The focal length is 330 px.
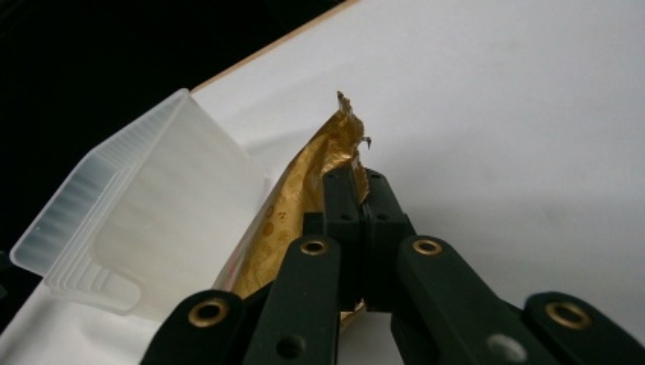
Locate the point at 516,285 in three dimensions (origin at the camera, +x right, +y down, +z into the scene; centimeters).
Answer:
(7.5, 3.9, 12.7)

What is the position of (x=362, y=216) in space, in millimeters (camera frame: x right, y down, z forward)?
(11, 9, 87)

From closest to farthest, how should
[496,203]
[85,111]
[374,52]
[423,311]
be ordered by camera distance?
1. [423,311]
2. [496,203]
3. [374,52]
4. [85,111]

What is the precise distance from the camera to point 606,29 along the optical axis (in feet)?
0.53

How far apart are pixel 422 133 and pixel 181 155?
14.8 cm

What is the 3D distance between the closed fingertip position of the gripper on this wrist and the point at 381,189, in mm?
19

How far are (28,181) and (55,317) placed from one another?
32.28 inches

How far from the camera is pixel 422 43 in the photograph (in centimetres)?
25.1

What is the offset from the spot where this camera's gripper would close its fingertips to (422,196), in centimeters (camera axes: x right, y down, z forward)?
(4.4, -0.1, 6.1)

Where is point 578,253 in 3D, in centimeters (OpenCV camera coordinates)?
(9.4, 2.6, 12.0)

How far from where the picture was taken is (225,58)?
1512mm

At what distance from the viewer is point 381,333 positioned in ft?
0.48

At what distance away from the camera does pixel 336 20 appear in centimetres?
38.9

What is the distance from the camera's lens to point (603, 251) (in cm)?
11.6

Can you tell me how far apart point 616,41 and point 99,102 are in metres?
1.36

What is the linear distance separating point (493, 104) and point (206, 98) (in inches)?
19.37

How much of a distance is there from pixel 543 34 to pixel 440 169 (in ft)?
0.32

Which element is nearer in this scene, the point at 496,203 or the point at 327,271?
the point at 327,271

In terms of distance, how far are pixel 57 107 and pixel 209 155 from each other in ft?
3.80

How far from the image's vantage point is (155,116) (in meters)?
0.26

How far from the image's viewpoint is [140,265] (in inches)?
6.95

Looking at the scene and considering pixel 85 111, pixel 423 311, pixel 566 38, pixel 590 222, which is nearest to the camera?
pixel 423 311

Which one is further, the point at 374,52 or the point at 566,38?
the point at 374,52

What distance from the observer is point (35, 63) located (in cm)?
101.7

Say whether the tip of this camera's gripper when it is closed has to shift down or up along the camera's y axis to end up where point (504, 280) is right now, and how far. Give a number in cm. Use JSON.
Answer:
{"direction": "down", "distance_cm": 3.0}

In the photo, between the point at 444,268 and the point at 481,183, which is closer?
the point at 444,268

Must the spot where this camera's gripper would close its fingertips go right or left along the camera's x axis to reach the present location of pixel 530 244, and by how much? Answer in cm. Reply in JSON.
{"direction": "right", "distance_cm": 7.4}
